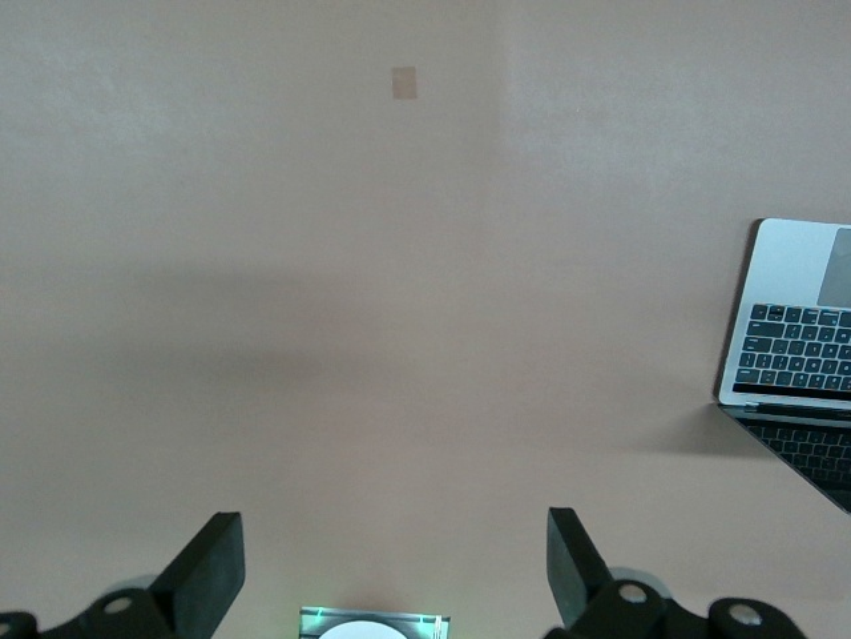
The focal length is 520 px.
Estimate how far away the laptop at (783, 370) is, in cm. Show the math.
True size ≈ 24.6 cm
Endpoints: (783, 220), (783, 459)
Size in the image = 459 - 220 = 239 px
Distance = focal length · true size / size in the image = 520 · 24.6 / 239 = 53.5 cm
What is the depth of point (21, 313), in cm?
56.8
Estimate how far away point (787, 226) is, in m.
0.54
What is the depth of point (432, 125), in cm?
51.7
